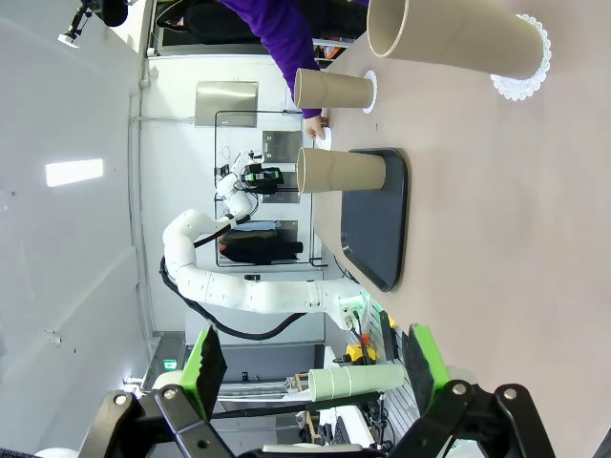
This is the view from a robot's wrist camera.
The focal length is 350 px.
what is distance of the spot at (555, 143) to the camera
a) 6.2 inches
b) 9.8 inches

b)

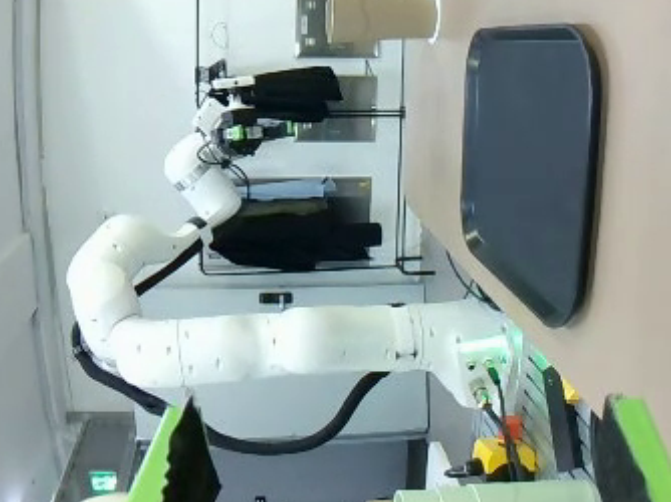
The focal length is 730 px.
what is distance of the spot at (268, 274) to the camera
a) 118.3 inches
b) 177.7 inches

b)

